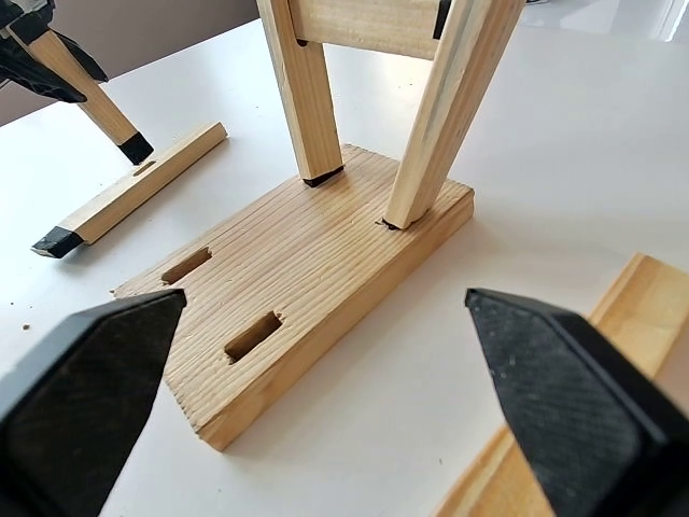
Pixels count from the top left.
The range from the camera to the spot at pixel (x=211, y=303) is 8.0 inches.
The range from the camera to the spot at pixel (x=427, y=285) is 8.5 inches.
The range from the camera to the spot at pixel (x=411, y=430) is 6.3 inches.
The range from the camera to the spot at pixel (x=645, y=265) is 6.9 inches.
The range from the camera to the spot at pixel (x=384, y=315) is 8.1 inches.
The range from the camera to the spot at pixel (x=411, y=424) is 6.4 inches.
